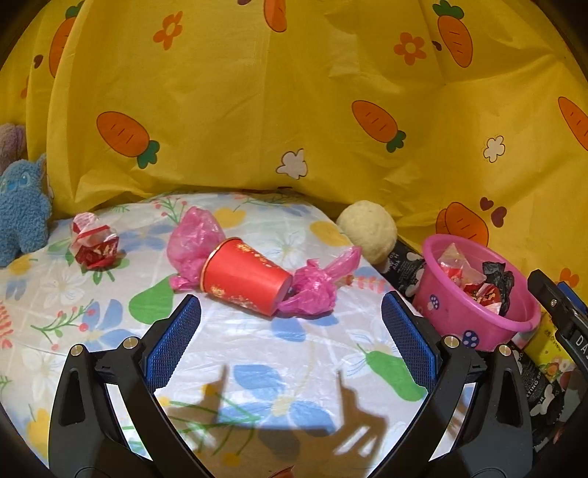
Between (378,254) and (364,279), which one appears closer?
(364,279)

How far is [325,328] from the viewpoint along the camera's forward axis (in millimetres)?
233

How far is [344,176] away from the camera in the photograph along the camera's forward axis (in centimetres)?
49.6

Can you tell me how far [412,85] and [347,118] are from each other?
0.657 ft

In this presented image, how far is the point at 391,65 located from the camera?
0.364 meters

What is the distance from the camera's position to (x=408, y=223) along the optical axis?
0.570 metres

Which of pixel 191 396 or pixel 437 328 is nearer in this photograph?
pixel 191 396

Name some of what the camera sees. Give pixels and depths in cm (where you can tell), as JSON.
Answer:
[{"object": "blue plush toy", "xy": [22, 213]}, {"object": "floral sheet", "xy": [257, 353], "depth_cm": 19.6}, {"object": "crumpled red-and-white wrapper", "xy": [94, 243]}, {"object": "red paper cup", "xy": [246, 279], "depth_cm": 22.0}, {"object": "cream ball", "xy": [368, 230], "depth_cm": 42.9}]

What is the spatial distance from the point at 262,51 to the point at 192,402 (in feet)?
1.417

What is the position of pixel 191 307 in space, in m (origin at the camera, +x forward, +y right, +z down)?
(0.098, -0.049, 0.036)

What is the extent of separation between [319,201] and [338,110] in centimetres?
21.5

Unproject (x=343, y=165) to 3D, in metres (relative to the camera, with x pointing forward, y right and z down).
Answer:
(0.488, 0.121, -0.158)

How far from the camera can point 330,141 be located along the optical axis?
44.2 centimetres

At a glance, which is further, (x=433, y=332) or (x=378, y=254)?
(x=378, y=254)

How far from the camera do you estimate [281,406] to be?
150 mm

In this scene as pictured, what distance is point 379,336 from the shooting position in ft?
0.746

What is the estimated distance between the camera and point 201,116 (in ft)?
1.044

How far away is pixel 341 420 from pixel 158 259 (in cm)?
30.4
